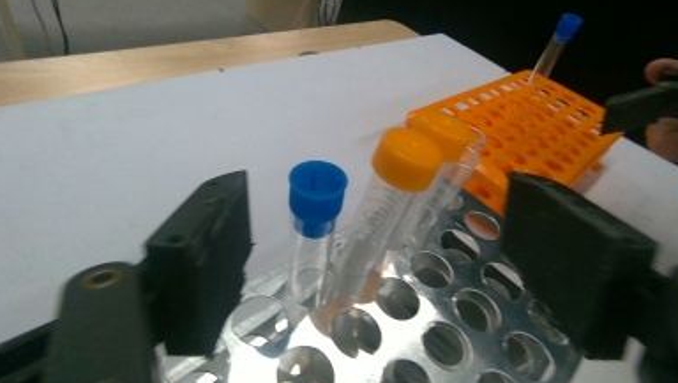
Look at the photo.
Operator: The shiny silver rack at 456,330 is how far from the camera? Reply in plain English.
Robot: That's 143 mm.
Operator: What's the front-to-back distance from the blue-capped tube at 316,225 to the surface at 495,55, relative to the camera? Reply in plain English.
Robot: Something like 1064 mm.
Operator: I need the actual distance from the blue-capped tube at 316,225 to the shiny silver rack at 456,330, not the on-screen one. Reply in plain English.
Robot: That's roughly 75 mm.
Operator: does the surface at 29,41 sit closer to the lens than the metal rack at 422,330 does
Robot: No
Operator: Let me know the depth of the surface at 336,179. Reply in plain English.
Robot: It's roughly 107 mm from the lens.
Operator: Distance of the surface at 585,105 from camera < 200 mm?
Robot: No
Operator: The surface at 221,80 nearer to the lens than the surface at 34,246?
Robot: No
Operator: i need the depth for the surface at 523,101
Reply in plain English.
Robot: Somewhere near 377 mm.
